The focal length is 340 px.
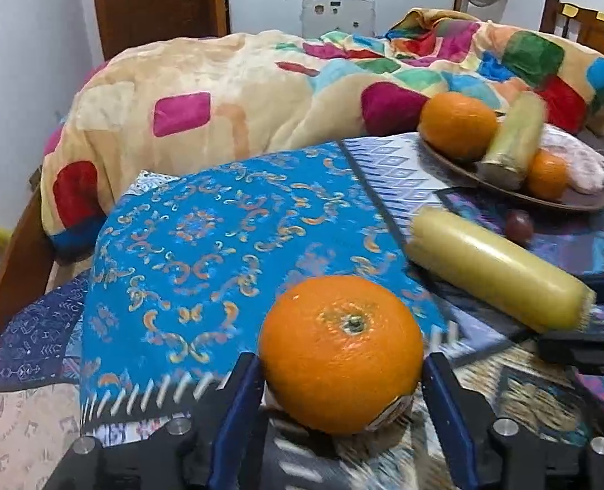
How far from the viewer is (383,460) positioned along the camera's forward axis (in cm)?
11.0

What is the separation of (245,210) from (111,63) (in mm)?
630

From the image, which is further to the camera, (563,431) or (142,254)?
(142,254)

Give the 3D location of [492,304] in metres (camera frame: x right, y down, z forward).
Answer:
(0.095, 0.029, 0.151)

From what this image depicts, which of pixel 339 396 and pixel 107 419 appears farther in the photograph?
pixel 107 419

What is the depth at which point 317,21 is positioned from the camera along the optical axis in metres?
1.46

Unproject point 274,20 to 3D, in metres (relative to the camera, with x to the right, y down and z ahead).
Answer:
(-0.200, -1.317, 1.699)

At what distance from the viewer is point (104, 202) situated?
1.619 feet

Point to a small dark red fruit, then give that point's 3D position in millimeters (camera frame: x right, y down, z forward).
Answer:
[519,226], at (141, -15, 192)

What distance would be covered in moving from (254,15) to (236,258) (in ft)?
6.54

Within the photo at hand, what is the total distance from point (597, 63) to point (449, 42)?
451 millimetres

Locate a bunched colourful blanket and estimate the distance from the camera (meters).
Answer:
(243, 81), 0.514 meters

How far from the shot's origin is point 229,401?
3.42 inches

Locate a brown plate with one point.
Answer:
(566, 204)

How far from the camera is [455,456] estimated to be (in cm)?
6.8

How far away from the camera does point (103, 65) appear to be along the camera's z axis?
60.1 cm

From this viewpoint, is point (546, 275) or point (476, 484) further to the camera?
point (546, 275)

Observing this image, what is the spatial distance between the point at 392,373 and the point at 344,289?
0.112ft

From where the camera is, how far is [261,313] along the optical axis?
17.4cm

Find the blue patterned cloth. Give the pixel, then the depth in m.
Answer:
(232,259), 0.207 m

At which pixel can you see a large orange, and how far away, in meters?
[341, 354], 0.102 meters

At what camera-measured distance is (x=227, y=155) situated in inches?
17.71
